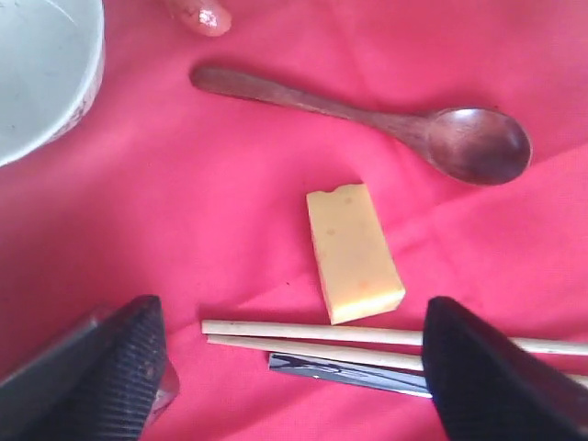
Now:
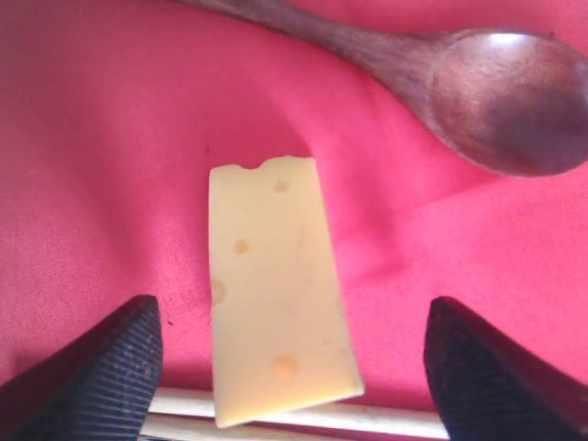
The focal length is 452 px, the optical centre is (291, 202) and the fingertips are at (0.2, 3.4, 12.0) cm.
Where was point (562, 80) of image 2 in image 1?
[503, 132]
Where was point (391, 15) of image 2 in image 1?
[402, 104]
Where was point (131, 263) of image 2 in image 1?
[264, 248]
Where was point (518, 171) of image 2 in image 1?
[483, 183]
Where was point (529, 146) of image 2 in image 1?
[488, 169]
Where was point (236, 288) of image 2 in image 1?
[331, 251]
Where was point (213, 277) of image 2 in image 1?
[317, 247]
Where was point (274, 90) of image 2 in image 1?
[339, 149]
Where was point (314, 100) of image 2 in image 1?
[362, 153]
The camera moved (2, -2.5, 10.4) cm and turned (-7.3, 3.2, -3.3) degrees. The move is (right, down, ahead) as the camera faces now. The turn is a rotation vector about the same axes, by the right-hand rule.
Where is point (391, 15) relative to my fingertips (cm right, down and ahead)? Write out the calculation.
Match in image 1: (402, 104)
Lens distortion: small
Without the rotation = (402, 104) rotated by (7.3, -3.2, 3.3) degrees = (386, 49)
Parallax in y = 49 − 15 = 34 px
Pixels from centre = 49 − 202 = -153 px
Depth = (focal length × move down − pixels from centre × move ahead) ÷ parallax = (452 × (-2.5) − (-153) × 10.4) ÷ 34 = (-1130 − (-1591.2)) ÷ 34 = 461.2 ÷ 34 = 13.6 cm
Right of the camera = (x − centre x) × depth ÷ focal length = (391 − 291) × 13.6 ÷ 452 = 3.0 cm
Down from the camera = (y − centre y) × depth ÷ focal length = (15 − 202) × 13.6 ÷ 452 = -5.6 cm
Offset = (right, down, depth) − fingertips = (3.0, -5.6, 13.6) − (0.2, 3.4, 12.0) = (2.8, -9.0, 1.6) cm
Would the fingertips close on that exact spot? no
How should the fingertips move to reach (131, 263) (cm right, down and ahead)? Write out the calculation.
Match in image 1: (264, 248)
Lens distortion: small
Without the rotation = (264, 248) rotated by (7.3, -3.2, 3.3) degrees = (238, 188)
Parallax in x = 238 − 131 = 107 px
Pixels from centre = 238 − 291 = -53 px
Depth = (focal length × move right − pixels from centre × move ahead) ÷ parallax = (452 × 2 − (-53) × 10.4) ÷ 107 = (904 − (-551.2)) ÷ 107 = 1455.2 ÷ 107 = 13.6 cm
Right of the camera = (x − centre x) × depth ÷ focal length = (131 − 291) × 13.6 ÷ 452 = -4.8 cm
Down from the camera = (y − centre y) × depth ÷ focal length = (263 − 202) × 13.6 ÷ 452 = 1.8 cm
Offset = (right, down, depth) − fingertips = (-4.8, 1.8, 13.6) − (0.2, 3.4, 12.0) = (-5.0, -1.6, 1.6) cm
Would the fingertips close on that exact spot? no
